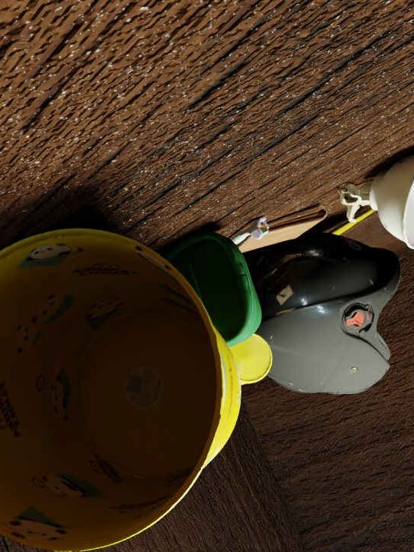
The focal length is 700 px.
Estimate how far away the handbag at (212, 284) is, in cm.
78.0
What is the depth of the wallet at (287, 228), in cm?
94.1
